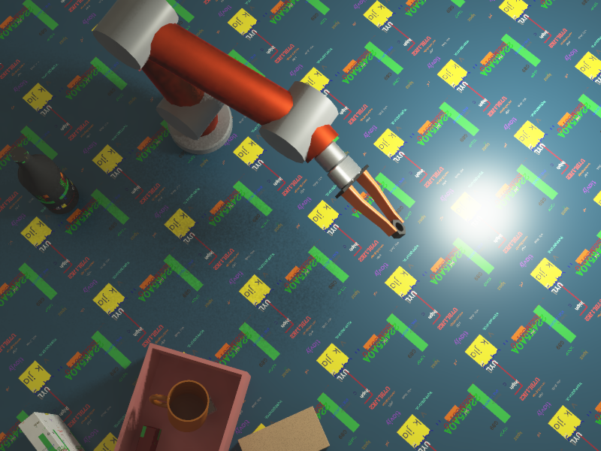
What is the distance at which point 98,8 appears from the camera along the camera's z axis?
2089 millimetres

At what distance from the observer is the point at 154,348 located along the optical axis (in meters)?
1.786

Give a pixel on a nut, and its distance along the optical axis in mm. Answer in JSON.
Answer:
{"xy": [399, 228], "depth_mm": 1783}

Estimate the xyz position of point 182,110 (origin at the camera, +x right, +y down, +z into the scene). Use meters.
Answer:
(-0.235, -0.229, 1.829)

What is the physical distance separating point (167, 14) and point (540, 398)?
3.485ft

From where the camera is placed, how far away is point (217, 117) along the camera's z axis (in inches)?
77.85

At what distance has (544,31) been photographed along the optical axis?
2068 mm

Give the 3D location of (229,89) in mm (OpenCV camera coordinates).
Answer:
(-131, -252, 1686)

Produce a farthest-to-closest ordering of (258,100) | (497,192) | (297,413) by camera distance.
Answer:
1. (497,192)
2. (297,413)
3. (258,100)

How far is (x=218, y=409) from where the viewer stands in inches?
73.74

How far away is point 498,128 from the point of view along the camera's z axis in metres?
2.015

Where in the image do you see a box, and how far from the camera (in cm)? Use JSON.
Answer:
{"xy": [288, 434], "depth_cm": 179.9}

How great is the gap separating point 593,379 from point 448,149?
22.46 inches

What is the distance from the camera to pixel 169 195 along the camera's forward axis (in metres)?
1.984

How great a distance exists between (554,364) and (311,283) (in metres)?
0.530

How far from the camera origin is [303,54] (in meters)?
2.059

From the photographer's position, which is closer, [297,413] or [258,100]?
[258,100]

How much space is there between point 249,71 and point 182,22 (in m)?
0.448

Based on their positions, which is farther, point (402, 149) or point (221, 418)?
point (402, 149)
